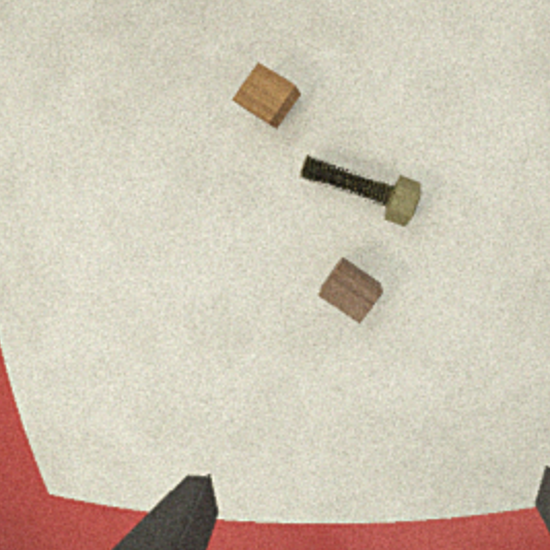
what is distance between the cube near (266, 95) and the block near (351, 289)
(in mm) 154 mm.
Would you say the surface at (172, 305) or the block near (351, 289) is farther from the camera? The surface at (172, 305).
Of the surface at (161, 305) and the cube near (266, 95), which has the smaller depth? The cube near (266, 95).
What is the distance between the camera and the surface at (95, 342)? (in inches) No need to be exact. 16 in.
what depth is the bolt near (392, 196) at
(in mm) 304 mm.
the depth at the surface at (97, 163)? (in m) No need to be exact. 0.37 m.
